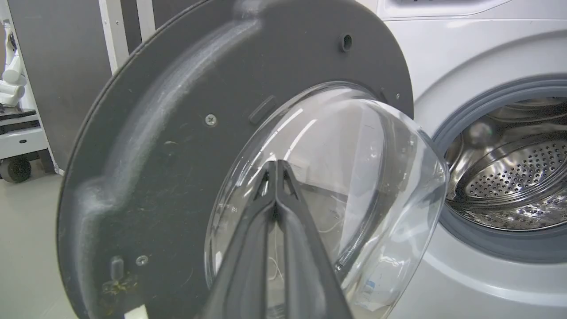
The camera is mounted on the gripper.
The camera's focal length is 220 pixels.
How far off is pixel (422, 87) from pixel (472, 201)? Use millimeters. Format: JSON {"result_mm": 569}
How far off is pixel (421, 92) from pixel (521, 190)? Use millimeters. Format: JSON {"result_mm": 545}
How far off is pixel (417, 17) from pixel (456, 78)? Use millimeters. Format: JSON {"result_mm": 123}
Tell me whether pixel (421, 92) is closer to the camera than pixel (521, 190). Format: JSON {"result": true}
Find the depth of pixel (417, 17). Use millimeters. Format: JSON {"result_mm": 345}
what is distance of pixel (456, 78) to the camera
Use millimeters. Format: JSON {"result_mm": 353}
